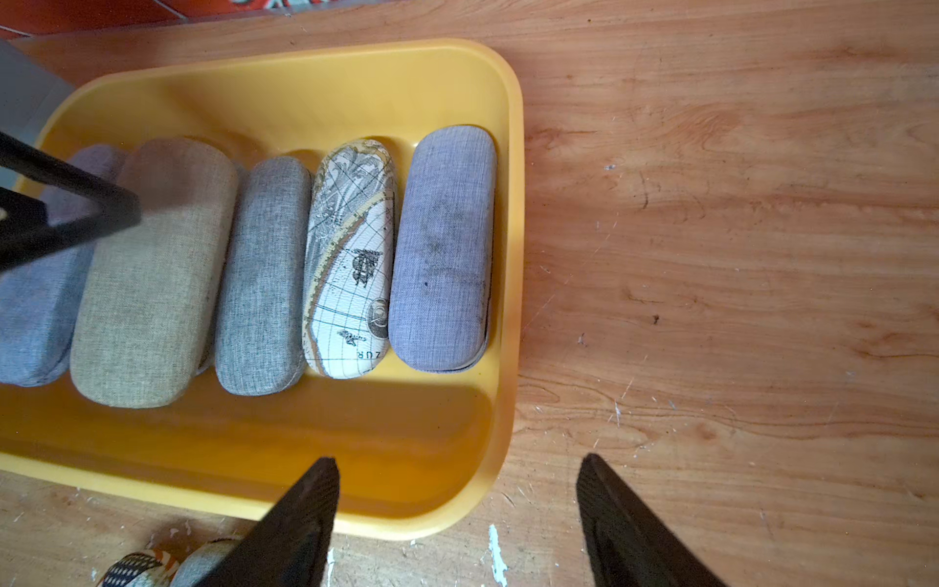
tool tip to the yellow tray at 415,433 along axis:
9 centimeters.
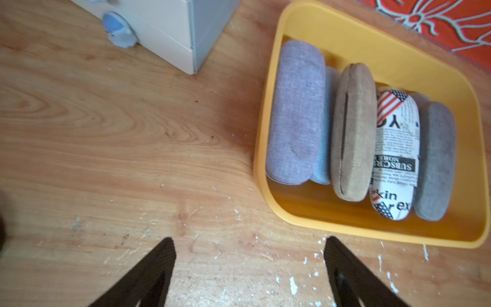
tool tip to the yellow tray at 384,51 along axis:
22 centimeters.
